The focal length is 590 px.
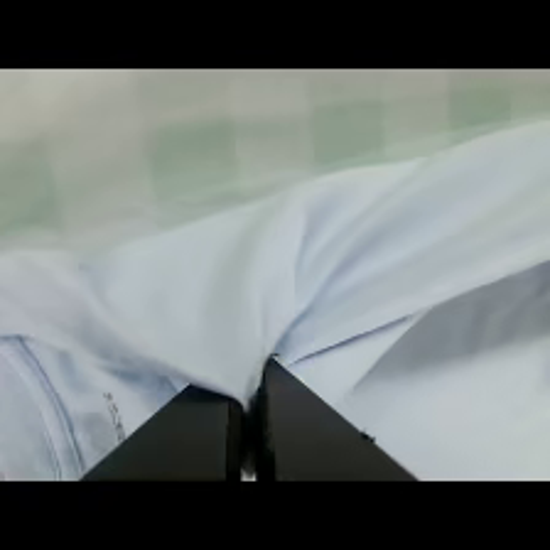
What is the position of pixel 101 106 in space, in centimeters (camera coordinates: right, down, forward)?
(-6.3, -7.3, 24.2)

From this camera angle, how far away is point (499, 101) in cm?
31.5

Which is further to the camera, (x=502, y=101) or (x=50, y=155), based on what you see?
(x=502, y=101)

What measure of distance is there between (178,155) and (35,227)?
6.7cm

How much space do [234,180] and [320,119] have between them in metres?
0.052

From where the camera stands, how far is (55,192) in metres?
0.240

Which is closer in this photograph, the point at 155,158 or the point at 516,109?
the point at 155,158

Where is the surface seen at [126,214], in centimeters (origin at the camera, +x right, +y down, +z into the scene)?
(-5.5, -3.0, 25.1)

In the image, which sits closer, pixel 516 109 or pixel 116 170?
pixel 116 170

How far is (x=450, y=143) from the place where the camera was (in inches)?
12.09

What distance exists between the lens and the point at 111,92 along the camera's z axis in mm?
242

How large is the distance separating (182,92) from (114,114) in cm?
3.1

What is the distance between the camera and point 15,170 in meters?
0.235

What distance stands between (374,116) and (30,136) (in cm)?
15.9

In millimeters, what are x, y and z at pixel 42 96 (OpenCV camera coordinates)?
(-84, -74, 233)

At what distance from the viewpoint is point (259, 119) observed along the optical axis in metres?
0.267

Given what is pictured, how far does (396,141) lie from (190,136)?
106 millimetres

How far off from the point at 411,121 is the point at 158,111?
12.9cm

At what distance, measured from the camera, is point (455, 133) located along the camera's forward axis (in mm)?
307

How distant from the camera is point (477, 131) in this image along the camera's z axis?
31.2cm

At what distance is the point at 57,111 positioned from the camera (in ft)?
0.775
